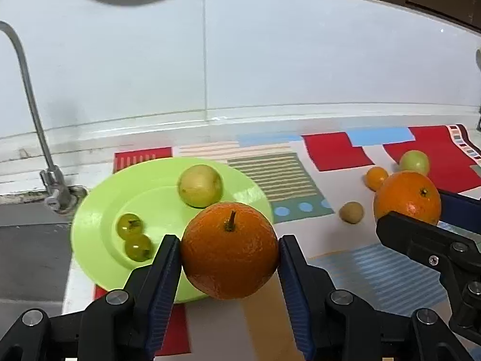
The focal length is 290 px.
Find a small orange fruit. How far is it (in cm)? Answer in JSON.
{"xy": [230, 256], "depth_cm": 10.2}
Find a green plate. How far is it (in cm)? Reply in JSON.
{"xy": [143, 189], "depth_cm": 35.6}
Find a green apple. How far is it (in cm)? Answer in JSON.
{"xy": [413, 160], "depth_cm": 36.9}
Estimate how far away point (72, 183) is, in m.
0.39
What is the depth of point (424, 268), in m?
0.26
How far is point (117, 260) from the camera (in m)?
0.26
